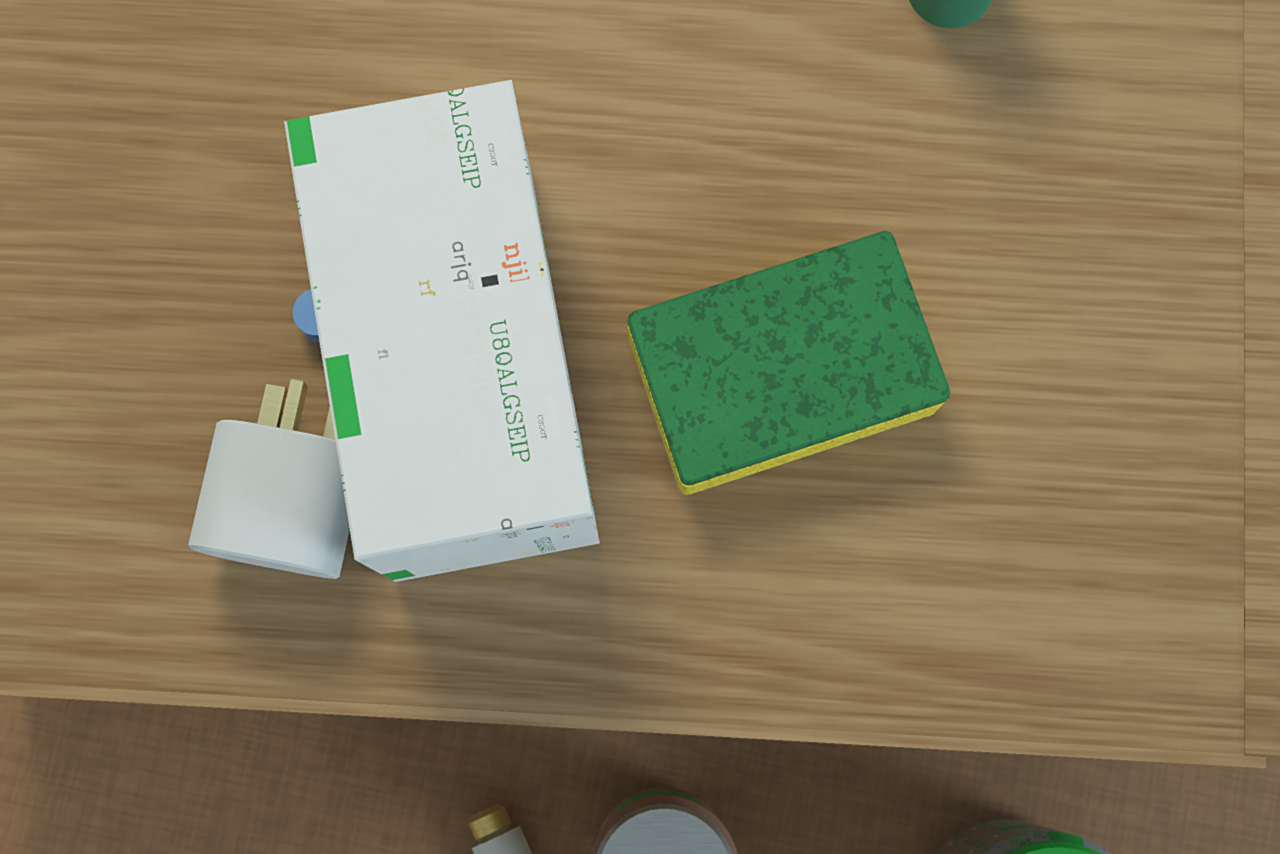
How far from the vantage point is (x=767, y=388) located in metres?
0.546

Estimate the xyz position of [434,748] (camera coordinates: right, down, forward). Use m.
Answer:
(-0.102, 0.159, 0.854)

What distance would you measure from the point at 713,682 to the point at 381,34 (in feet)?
0.817

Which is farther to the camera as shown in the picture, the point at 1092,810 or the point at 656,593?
the point at 1092,810

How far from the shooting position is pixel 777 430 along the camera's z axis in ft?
1.785

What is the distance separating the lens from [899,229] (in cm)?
58.5

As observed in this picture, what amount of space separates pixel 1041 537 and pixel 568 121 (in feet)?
0.696

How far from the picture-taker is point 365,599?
565 mm

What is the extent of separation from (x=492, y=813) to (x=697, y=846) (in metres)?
0.139

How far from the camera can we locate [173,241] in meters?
0.585

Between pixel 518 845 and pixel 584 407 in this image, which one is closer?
pixel 584 407

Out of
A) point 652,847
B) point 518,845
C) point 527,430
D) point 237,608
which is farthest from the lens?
point 518,845

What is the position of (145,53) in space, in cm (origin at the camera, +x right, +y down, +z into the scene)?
(-17.1, -12.9, 59.7)

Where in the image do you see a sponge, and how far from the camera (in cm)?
(787,362), 54.8 cm

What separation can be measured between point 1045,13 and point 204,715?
52.6cm

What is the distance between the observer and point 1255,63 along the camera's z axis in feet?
1.949

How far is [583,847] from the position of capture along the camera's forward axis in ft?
2.776

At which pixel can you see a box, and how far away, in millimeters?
(439, 333), 496 millimeters

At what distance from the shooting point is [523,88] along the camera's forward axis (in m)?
0.594
